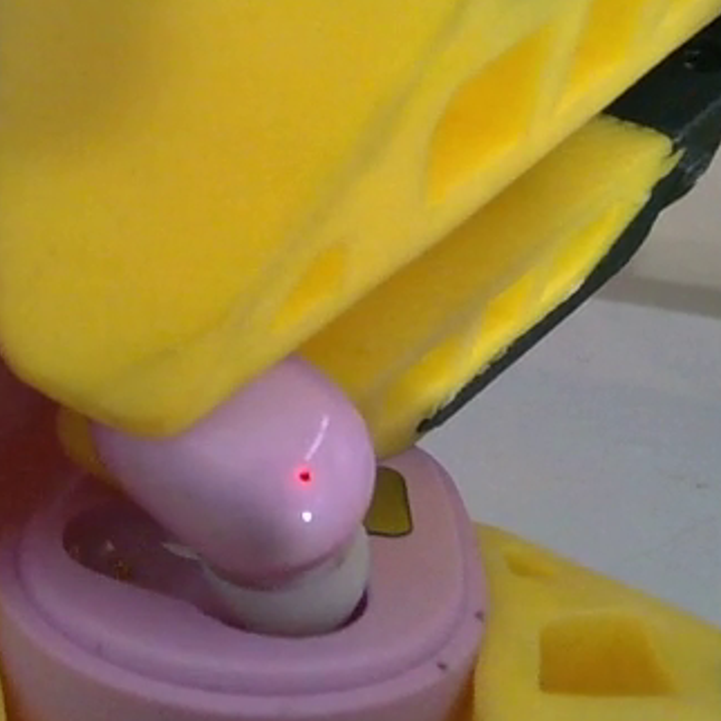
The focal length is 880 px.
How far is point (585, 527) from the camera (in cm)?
44.0
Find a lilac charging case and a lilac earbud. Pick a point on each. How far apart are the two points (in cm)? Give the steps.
Lilac charging case: at (231, 672), depth ≈ 5.5 cm
Lilac earbud: at (240, 493), depth ≈ 5.3 cm
Gap in the image plane ≈ 1.2 cm
Depth gap = 5.5 − 5.3 = 0.2 cm
Distance = √(gap in the image plane² + depth gap²) = √(1.2² + 0.2²) = 1.2 cm
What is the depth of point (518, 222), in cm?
7.9
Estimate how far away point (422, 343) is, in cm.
7.4
